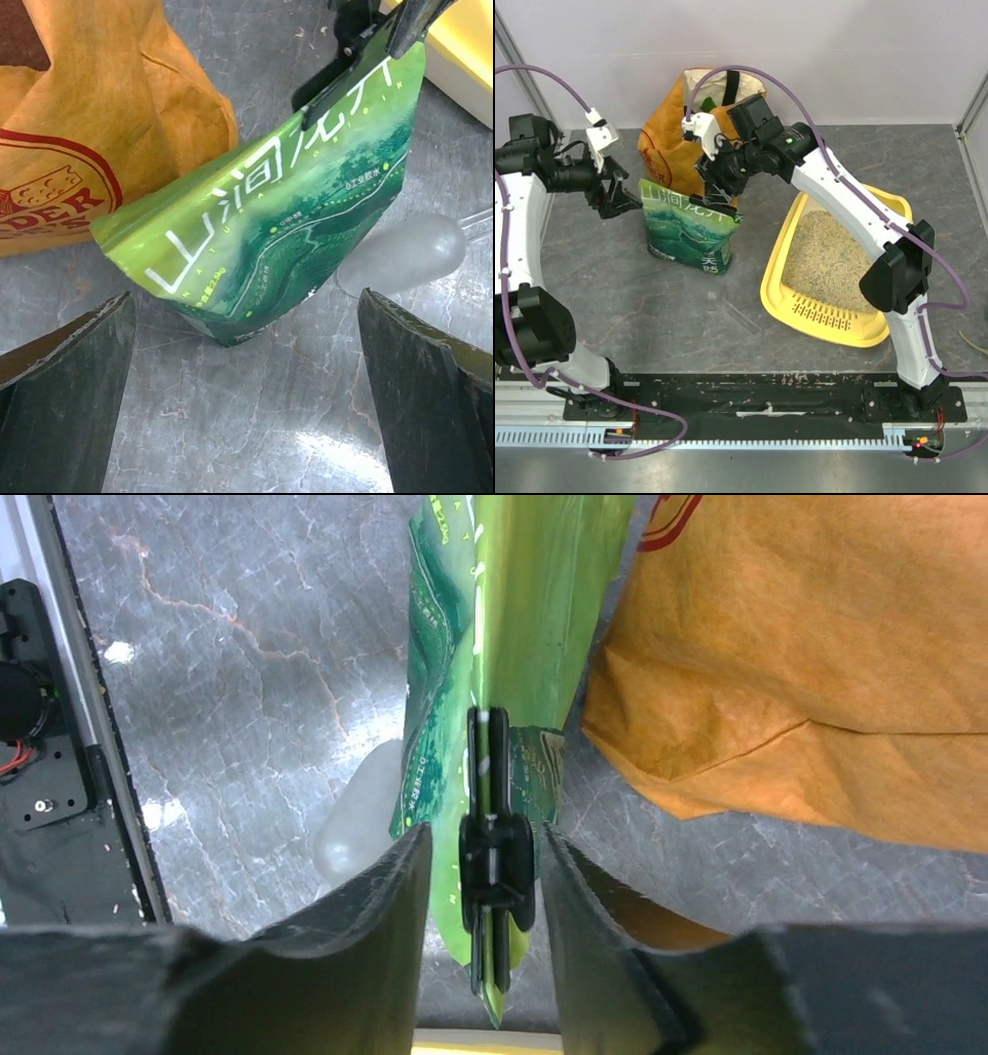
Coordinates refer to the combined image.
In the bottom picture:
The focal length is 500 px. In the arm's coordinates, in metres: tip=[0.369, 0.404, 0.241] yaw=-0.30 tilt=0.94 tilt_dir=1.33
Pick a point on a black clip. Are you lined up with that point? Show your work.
Black clip: at (500, 867)
Where the gripper would land if lowered straight down: (487, 832)
Gap right in the image ≈ 0.003 m
Gap up in the image ≈ -0.011 m
Image right, in the arm's axes = (cos(yaw), sin(yaw)) = (cos(-0.30), sin(-0.30)) = (0.955, -0.296)
Image up, in the arm's axes = (-sin(yaw), cos(yaw)) = (0.296, 0.955)
Move = gap right × image right + gap up × image up = 0.003 × (0.955, -0.296) + (-0.011) × (0.296, 0.955) = (0.000, -0.011) m
Target = tip + move = (0.369, 0.404) + (0.000, -0.011) = (0.369, 0.393) m
Distance to move = √(0.000² + (-0.011)²) = 0.011 m
Lined up (within 0.02 m)? 0.011 < 0.02, so yes
